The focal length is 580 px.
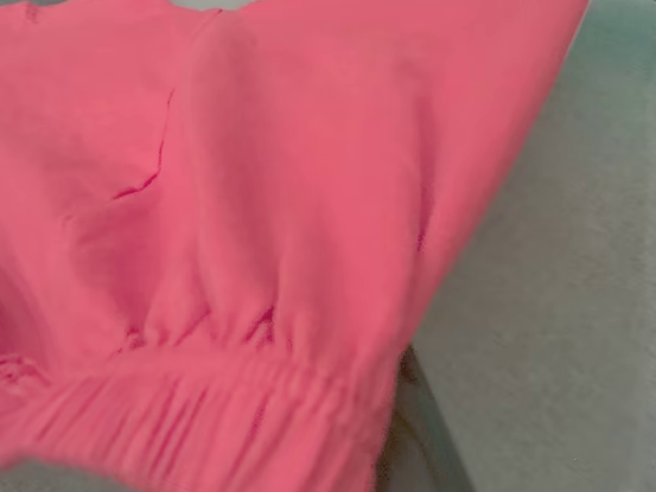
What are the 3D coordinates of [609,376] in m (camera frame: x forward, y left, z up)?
(0.190, -0.094, -0.044)

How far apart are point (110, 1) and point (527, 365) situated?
26.7 cm

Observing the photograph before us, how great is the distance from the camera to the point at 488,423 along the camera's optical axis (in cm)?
17.9

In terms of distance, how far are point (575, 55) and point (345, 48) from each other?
0.138 m

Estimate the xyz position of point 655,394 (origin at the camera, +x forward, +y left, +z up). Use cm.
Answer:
(18.8, -10.9, -4.9)

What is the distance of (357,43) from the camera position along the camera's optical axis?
213 millimetres

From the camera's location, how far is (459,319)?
7.76 inches

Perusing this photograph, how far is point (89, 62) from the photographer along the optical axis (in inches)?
9.71

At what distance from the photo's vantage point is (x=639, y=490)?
0.562 feet

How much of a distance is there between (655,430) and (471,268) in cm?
7.9

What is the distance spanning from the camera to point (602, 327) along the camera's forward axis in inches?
7.84

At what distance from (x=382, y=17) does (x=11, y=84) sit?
6.14 inches

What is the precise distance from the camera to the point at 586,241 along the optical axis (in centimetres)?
21.9

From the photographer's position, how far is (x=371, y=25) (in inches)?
9.04

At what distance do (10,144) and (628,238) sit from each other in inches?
9.04

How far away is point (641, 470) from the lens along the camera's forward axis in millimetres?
174

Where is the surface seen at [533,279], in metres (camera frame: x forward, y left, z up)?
(0.208, -0.074, -0.012)
